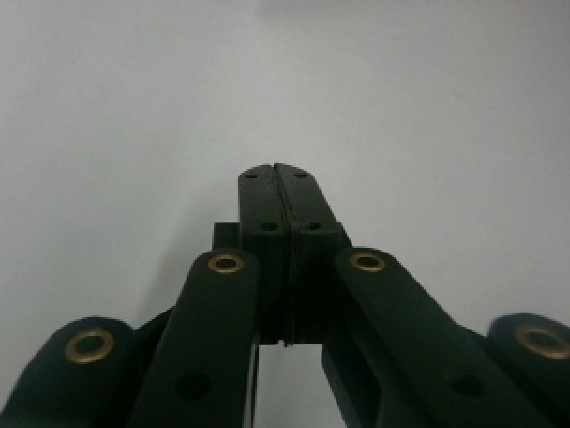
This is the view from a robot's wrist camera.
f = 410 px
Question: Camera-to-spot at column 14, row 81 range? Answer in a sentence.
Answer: From where the picture was taken, the spot at column 14, row 81 is about 12.9 cm away.

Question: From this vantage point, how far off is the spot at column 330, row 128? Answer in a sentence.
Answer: Seen from the camera, the spot at column 330, row 128 lies at a depth of 15.1 cm.

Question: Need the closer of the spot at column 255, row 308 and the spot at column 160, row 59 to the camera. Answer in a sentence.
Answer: For the spot at column 255, row 308 versus the spot at column 160, row 59, closer to the camera is the spot at column 255, row 308.

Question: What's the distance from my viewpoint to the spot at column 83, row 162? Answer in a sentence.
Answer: As far as I can tell, the spot at column 83, row 162 is 12.4 cm from the camera.

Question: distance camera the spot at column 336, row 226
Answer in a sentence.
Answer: Measured from the camera, the spot at column 336, row 226 is 8.4 cm away.

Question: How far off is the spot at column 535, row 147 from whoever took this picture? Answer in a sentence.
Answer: The spot at column 535, row 147 sits 17.0 cm from the camera.

